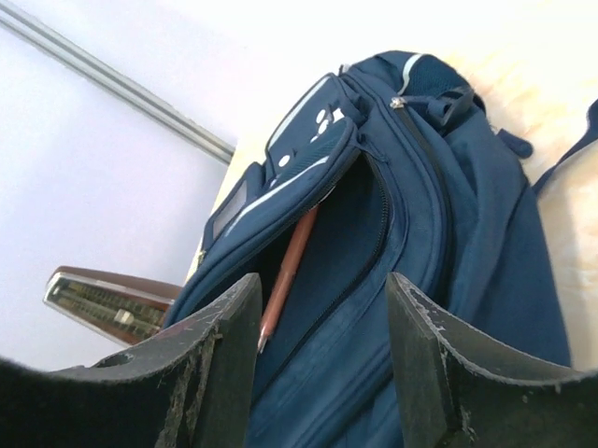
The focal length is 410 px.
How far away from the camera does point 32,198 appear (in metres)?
0.67

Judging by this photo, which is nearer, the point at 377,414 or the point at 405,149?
the point at 377,414

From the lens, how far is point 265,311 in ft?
0.89

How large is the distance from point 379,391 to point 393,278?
0.09 m

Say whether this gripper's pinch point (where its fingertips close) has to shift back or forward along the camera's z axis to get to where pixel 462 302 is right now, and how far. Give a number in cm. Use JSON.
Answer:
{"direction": "forward", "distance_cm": 3.4}

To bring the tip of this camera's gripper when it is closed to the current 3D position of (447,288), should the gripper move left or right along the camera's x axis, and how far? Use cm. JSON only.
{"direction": "right", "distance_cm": 6.3}

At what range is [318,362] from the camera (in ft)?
0.74

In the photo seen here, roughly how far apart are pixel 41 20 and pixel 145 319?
0.55 metres

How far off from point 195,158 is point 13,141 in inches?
11.80

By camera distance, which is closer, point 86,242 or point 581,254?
point 581,254

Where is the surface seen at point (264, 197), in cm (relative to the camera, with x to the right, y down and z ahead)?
(-2.0, -1.6, 24.3)

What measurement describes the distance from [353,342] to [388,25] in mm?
468

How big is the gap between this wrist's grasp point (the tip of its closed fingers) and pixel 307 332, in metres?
0.10

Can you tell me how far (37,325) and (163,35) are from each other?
1.597ft

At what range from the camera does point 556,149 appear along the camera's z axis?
0.941 ft

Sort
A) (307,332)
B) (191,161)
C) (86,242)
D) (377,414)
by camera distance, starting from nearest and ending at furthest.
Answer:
(377,414) < (307,332) < (86,242) < (191,161)

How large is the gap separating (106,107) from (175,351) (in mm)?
798

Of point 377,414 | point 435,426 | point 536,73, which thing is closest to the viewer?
point 435,426

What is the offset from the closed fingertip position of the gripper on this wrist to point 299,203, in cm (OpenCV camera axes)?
(-0.9, -3.2, 6.5)

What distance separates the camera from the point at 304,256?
0.28 metres

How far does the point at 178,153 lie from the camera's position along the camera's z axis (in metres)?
0.84

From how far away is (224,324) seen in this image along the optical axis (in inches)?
3.83

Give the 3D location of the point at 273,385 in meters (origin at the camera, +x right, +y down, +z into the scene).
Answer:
(-0.015, 0.099, 0.250)

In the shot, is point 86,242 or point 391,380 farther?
point 86,242

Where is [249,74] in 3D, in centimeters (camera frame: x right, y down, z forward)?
(-8.1, -24.9, 68.0)

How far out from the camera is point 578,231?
24.7cm

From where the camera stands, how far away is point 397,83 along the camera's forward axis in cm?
35.8
